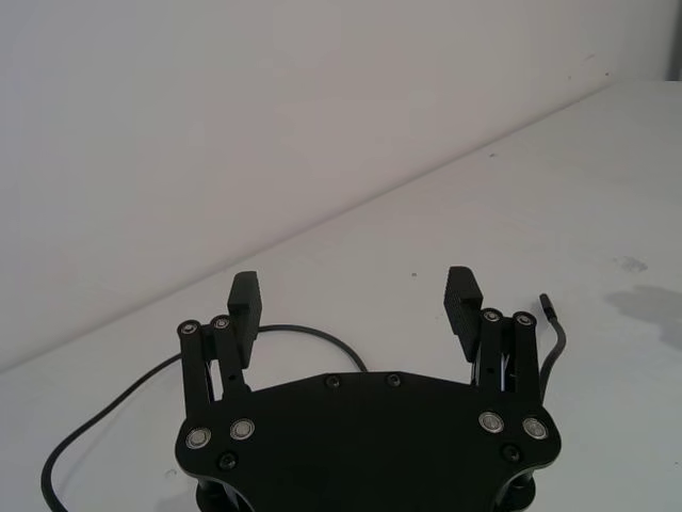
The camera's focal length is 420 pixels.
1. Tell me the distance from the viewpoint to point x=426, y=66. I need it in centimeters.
~55.0 centimeters
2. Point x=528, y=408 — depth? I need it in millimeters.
~103 millimeters
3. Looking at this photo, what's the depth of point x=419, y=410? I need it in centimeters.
~10.2 centimeters
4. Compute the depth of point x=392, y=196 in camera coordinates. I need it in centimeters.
~57.1 centimeters
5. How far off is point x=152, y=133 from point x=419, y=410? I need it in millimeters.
~388 millimeters
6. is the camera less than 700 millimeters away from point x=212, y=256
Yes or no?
yes
